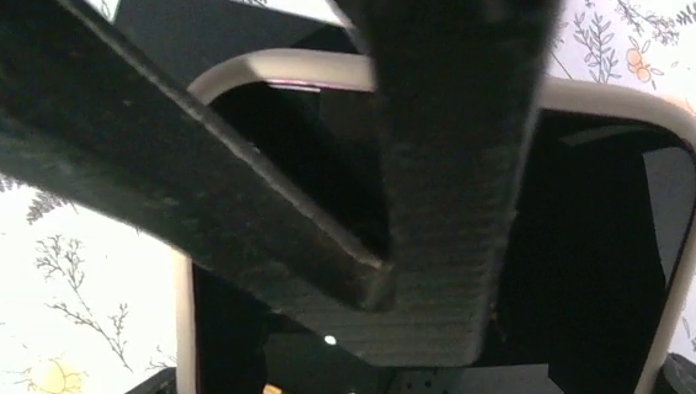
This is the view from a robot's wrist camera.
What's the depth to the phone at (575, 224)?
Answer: 75 mm
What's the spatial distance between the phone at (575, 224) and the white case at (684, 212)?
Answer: 15 mm
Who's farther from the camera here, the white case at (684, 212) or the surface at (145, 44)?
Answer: The surface at (145, 44)
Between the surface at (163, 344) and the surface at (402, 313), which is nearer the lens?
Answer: The surface at (402, 313)
